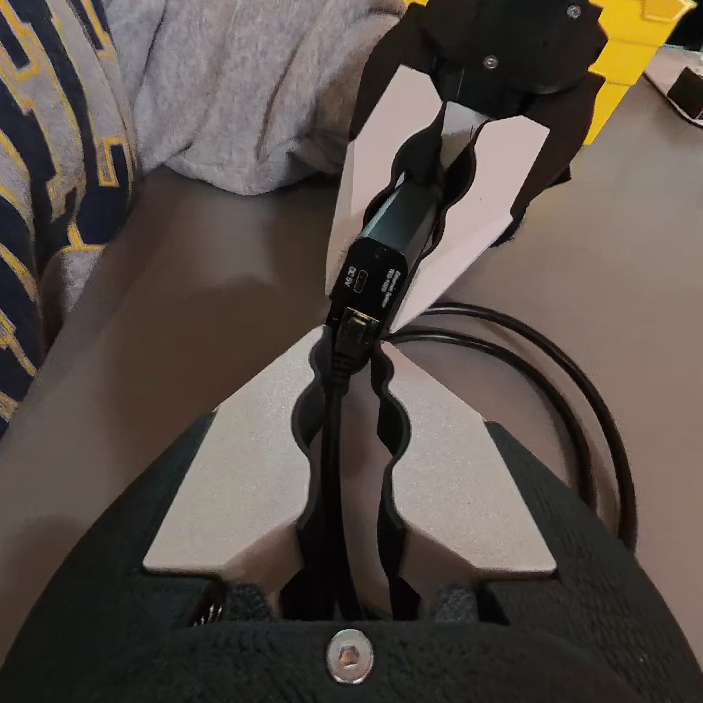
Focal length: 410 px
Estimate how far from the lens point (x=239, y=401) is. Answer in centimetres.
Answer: ~10.0 centimetres
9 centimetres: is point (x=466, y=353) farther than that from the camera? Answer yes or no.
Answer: yes
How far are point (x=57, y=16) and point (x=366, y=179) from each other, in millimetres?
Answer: ~144 millimetres
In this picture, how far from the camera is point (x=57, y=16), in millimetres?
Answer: ~176 millimetres
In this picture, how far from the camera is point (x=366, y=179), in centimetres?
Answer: ~16.7 centimetres
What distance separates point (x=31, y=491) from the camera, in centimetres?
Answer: ~15.7 centimetres
